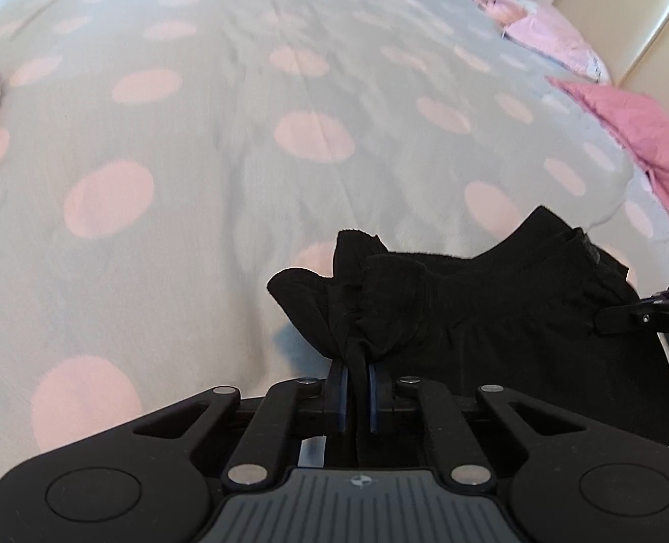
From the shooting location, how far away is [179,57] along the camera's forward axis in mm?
325

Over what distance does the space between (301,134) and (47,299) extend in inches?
8.83

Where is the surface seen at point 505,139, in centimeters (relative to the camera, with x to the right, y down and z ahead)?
(19.5, -15.3, 38.8)

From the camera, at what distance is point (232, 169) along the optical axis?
0.26 metres

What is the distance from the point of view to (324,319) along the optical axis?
16.6 cm

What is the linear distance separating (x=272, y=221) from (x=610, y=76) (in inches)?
45.44

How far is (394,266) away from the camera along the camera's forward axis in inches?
6.81

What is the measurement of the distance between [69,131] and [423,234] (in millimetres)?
296

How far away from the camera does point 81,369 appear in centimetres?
16.0

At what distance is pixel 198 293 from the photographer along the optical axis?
0.658 ft

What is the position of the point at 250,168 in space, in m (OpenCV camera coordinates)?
(-0.060, -0.073, 0.260)

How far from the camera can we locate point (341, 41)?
0.42 meters

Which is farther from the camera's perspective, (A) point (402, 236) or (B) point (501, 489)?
(A) point (402, 236)

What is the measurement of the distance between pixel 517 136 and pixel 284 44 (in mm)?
299

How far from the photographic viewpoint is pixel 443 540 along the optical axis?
1.71 inches

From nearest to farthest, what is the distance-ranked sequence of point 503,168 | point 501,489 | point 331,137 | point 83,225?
point 501,489 < point 83,225 < point 331,137 < point 503,168

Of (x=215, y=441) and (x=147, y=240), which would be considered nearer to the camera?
(x=215, y=441)

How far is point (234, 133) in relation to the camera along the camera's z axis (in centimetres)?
27.7

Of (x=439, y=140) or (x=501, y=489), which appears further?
(x=439, y=140)

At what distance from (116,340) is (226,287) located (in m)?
0.07

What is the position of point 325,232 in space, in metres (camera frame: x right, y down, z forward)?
(-0.006, -0.025, 0.245)

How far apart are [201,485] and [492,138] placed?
423 millimetres

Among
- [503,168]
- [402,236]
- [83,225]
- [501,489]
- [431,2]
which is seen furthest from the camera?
[431,2]
